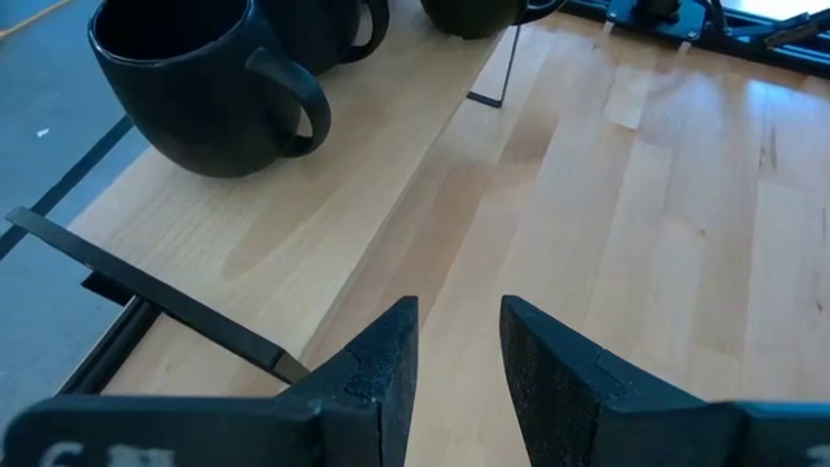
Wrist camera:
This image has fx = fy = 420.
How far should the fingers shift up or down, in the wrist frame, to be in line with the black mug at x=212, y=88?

I'd say 0.054 m up.

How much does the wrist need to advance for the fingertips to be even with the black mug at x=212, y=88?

The black mug at x=212, y=88: 0.133 m.

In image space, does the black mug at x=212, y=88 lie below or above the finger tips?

In the image, the black mug at x=212, y=88 is above the finger tips.

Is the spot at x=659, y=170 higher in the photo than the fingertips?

Yes.

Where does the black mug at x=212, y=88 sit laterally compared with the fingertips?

Roughly 0.118 m to the left.

